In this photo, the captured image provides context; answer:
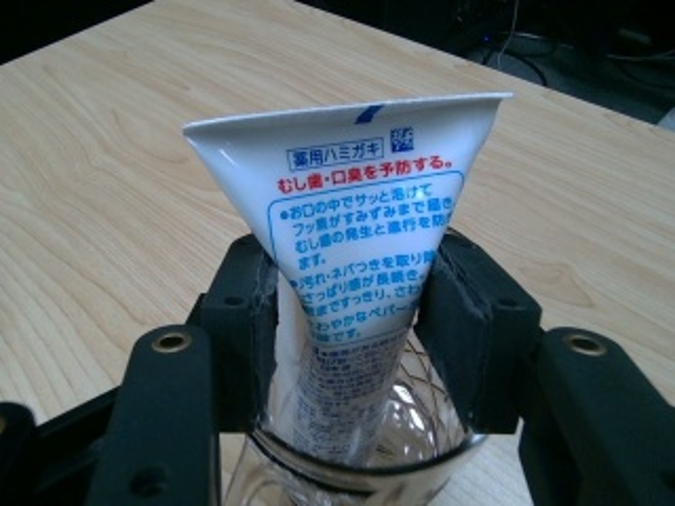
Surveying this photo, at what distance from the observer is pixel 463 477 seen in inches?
7.24

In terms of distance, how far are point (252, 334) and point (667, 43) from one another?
199.9cm

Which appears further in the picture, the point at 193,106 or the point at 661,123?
the point at 661,123

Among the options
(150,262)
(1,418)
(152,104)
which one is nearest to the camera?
(1,418)

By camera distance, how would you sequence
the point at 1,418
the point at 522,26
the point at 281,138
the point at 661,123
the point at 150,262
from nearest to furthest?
1. the point at 1,418
2. the point at 281,138
3. the point at 150,262
4. the point at 661,123
5. the point at 522,26

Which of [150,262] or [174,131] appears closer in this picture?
[150,262]

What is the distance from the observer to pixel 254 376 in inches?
3.01

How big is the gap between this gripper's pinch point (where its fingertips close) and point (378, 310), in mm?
21

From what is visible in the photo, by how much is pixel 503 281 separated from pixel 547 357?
0.056 ft

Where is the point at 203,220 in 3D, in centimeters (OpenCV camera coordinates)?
(-8.2, -2.0, 27.6)

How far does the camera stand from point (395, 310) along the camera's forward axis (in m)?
0.094

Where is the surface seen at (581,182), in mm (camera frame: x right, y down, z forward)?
(152, -44, 293)

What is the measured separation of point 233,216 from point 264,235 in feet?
0.659

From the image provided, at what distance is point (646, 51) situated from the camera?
1621mm

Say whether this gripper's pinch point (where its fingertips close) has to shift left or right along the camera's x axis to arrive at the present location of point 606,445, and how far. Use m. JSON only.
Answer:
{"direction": "right", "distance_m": 0.027}

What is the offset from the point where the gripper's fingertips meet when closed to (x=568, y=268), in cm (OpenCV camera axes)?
(11.9, 0.2, 13.7)

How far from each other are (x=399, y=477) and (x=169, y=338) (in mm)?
46

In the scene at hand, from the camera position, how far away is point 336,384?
10.1 cm

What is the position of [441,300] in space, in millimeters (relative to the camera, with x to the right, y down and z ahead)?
(20, 9, 91)

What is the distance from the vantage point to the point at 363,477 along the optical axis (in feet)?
0.256

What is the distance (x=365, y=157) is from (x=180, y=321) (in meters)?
0.179

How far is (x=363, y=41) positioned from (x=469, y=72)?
103mm

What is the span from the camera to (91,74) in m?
0.390

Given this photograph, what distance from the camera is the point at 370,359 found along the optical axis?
98mm

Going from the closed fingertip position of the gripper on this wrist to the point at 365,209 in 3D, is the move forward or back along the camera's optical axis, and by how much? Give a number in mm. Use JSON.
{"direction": "back", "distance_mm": 27}

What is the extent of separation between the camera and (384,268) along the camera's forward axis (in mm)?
90

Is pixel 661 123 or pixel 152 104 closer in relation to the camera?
pixel 152 104
